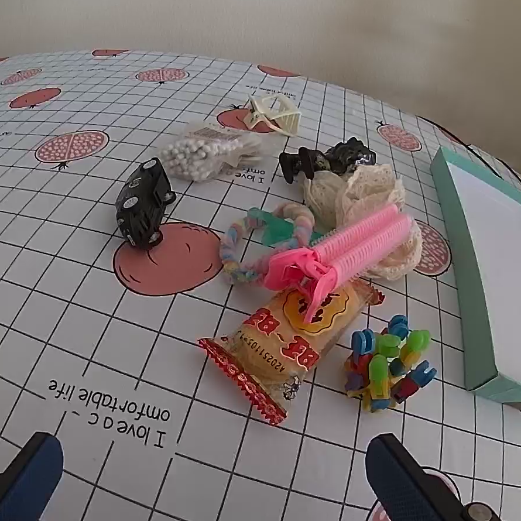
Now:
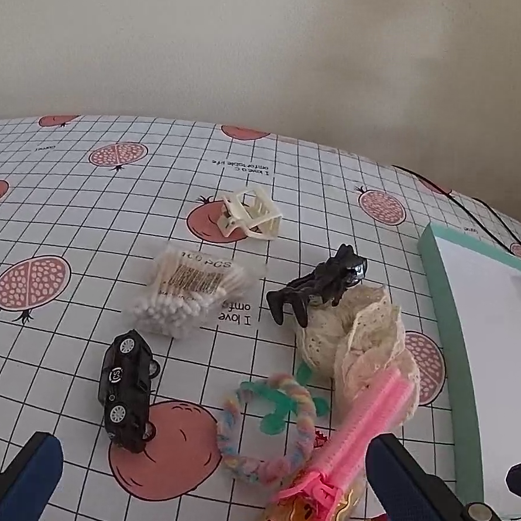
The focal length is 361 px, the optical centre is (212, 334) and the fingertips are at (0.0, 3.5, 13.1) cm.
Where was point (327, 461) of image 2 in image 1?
[322, 246]
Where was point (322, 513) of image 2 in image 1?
[316, 289]
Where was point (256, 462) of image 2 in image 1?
[254, 260]
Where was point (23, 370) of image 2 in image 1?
[51, 199]
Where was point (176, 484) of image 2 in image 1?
[173, 284]
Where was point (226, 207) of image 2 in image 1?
[252, 105]
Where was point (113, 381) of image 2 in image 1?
[131, 187]
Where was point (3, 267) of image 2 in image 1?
[48, 137]
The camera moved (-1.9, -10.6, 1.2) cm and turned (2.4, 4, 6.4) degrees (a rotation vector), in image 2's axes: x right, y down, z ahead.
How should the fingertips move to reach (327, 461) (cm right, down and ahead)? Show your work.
Match in image 1: (322, 246)
Lens distortion: too large to triangulate
Depth by eye ≈ 16.4 cm
Right of the camera ≈ 5.7 cm
Down from the camera ≈ 6.3 cm
From the fingertips = (right, down, depth) − fingertips = (5.7, 6.3, 16.4) − (0.0, 3.5, 13.1) = (5.7, 2.8, 3.3) cm
If I closed now, would that point be between the fingertips? no
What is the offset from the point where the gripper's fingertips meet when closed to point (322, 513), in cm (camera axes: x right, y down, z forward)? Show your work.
Match in image 1: (316, 289)
Lens distortion: too large to triangulate
Depth by eye ≈ 15.5 cm
Right of the camera ≈ 5.4 cm
Down from the camera ≈ 8.8 cm
From the fingertips = (right, down, depth) − fingertips = (5.4, 8.8, 15.5) − (0.0, 3.5, 13.1) = (5.4, 5.3, 2.4) cm
If I closed now, would that point be between the fingertips? no
